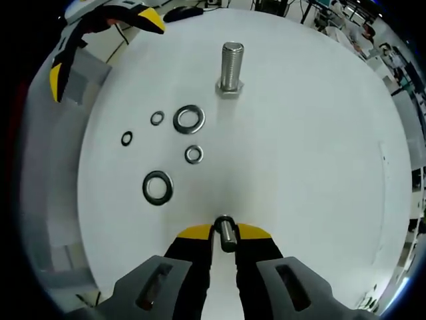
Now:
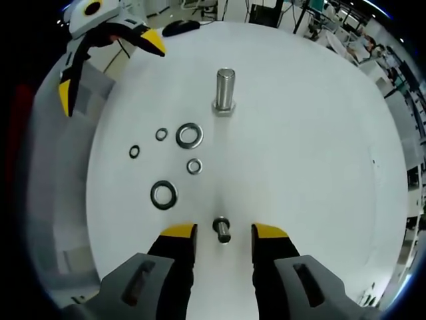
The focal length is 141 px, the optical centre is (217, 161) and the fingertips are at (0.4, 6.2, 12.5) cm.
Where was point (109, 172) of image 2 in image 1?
[101, 162]
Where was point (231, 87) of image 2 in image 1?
[238, 63]
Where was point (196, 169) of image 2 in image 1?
[195, 158]
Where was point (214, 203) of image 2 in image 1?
[216, 197]
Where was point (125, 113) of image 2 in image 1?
[120, 97]
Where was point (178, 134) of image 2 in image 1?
[176, 117]
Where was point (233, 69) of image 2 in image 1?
[241, 43]
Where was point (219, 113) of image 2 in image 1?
[224, 94]
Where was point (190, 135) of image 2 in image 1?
[190, 119]
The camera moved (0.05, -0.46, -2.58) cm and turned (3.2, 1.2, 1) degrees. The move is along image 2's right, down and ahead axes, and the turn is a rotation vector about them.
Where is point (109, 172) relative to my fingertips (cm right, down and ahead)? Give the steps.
Same point in image 1: (101, 162)
Lens distortion: too large to triangulate
Estimated depth ≈ 16.5 cm
Right of the camera ≈ -16.2 cm
Down from the camera ≈ 1.5 cm
From the fingertips = (right, down, depth) - fingertips = (-16.2, 1.5, 16.5) - (0.4, 6.2, 12.5) = (-16.6, -4.7, 4.0) cm
Between the fingers? no
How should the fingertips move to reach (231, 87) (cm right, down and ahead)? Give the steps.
Same point in image 1: (238, 63)
Lens distortion: too large to triangulate
Estimated depth ≈ 14.0 cm
Right of the camera ≈ 1.5 cm
Down from the camera ≈ -8.3 cm
From the fingertips = (right, down, depth) - fingertips = (1.5, -8.3, 14.0) - (0.4, 6.2, 12.5) = (1.1, -14.5, 1.5) cm
Between the fingers? no
